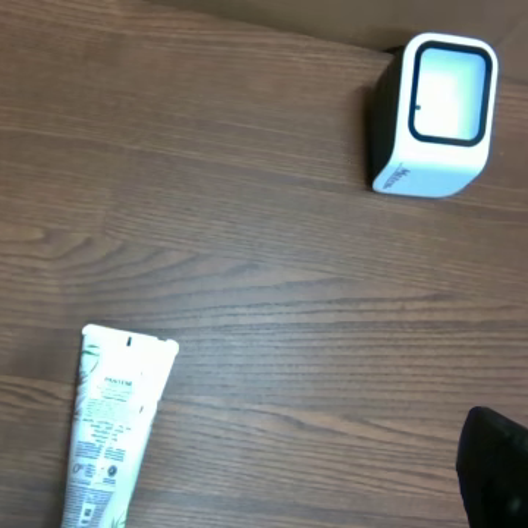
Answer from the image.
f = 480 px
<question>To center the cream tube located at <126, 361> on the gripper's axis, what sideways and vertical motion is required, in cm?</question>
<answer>5.9 cm to the left, then 15.8 cm down.</answer>
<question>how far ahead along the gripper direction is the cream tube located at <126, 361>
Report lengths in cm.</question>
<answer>22.9 cm.</answer>
